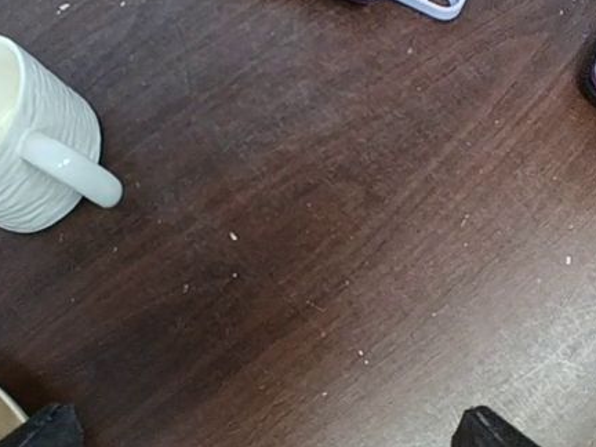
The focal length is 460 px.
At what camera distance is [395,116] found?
26.8cm

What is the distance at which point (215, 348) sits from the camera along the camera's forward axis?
24.2cm

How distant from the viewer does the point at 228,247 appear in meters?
0.26

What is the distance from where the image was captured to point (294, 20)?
0.29 meters

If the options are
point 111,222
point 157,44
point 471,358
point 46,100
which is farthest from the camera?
point 157,44

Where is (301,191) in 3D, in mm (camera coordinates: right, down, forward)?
(2, -18, 260)

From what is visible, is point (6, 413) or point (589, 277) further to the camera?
point (589, 277)

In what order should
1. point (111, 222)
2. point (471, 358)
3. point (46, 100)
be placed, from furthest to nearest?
point (111, 222)
point (471, 358)
point (46, 100)

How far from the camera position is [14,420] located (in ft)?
0.71

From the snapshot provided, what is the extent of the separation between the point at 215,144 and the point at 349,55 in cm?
10.1

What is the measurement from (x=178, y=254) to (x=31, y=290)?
0.334 ft

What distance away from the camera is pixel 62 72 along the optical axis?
0.29 meters

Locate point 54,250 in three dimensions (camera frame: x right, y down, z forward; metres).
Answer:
(-0.150, 0.018, 0.260)

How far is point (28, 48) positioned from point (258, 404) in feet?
1.00

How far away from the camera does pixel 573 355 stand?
22.8cm

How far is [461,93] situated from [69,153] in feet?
0.74

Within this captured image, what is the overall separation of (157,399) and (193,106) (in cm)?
17.6

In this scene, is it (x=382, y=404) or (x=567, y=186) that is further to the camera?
(x=567, y=186)

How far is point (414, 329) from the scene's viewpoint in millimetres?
239

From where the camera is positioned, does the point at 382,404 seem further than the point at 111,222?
No

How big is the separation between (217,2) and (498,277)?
0.26 metres

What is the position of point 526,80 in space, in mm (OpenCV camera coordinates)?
(150, -91, 269)

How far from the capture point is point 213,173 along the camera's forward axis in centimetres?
26.6
